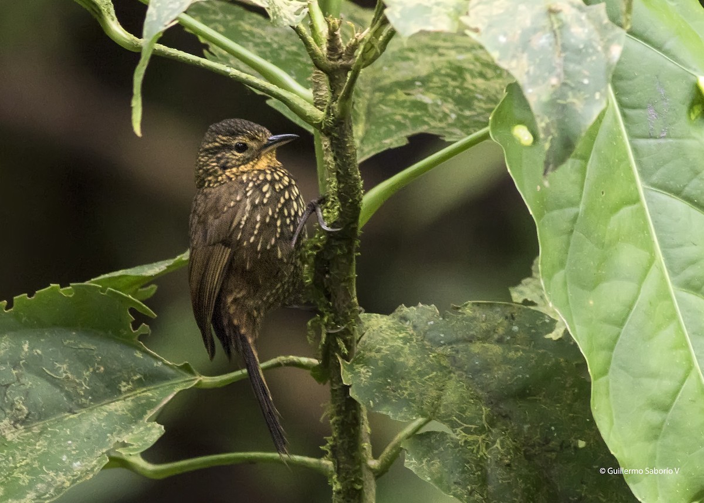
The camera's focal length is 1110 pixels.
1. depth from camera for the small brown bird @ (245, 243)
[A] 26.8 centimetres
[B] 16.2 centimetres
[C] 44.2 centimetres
[C]
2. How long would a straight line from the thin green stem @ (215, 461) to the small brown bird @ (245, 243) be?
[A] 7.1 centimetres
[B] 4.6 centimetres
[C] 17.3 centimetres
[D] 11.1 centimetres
[D]
